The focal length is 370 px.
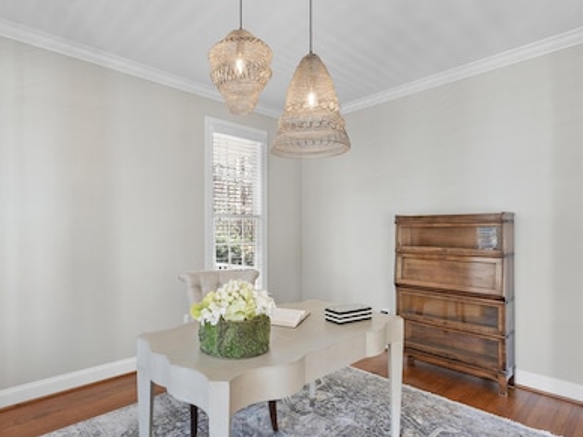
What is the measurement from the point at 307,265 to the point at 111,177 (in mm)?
2623

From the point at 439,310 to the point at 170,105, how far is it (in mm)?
3064

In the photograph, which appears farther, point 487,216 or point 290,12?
point 487,216

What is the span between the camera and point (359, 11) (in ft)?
8.58

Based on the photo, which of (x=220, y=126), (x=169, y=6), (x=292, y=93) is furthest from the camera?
(x=220, y=126)

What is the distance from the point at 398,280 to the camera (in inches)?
143

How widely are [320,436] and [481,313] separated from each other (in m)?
1.76

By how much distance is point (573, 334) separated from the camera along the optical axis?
3.06m

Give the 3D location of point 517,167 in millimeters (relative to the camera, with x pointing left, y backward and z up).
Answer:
(-1813, -3331, 410)

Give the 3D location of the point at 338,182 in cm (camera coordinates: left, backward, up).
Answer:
(-51, -446, 41)

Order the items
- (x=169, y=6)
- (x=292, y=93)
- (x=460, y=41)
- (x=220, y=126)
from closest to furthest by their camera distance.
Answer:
1. (x=292, y=93)
2. (x=169, y=6)
3. (x=460, y=41)
4. (x=220, y=126)

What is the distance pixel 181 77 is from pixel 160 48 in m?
0.52

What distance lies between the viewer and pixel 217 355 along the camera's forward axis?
5.01 feet

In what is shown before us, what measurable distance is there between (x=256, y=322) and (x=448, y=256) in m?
2.30

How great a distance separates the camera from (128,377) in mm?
2963

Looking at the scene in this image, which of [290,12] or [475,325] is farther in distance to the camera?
[475,325]

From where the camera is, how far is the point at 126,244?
305 cm

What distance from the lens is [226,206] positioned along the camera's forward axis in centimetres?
396

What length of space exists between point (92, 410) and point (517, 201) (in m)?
3.67

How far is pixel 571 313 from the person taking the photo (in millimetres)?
3073

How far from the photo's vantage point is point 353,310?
219 cm

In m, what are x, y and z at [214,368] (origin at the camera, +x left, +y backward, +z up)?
(0.31, -1.39, -0.59)
